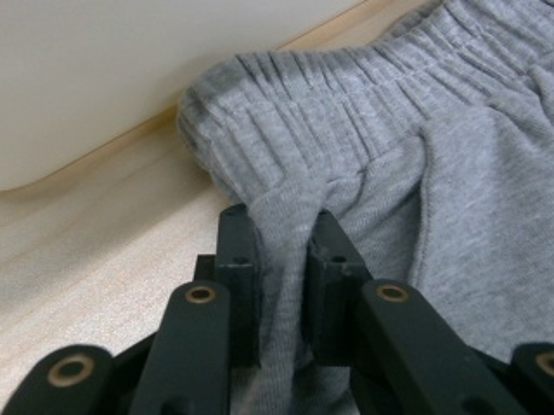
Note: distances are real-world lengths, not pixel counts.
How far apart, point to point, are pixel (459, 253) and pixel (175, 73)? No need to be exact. Estimated: 9 centimeters.
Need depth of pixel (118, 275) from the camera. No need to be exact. Somewhere near 11 centimeters.
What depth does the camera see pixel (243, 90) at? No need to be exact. 10 centimeters or so.
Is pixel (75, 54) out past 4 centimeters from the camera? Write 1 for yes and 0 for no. 1
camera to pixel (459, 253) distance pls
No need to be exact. Its depth is about 9 centimeters.
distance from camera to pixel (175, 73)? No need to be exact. 11 centimeters, roughly.
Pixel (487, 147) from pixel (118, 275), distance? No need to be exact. Roughly 11 centimeters in a straight line.
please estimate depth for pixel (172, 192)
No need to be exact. 12 centimeters from the camera.
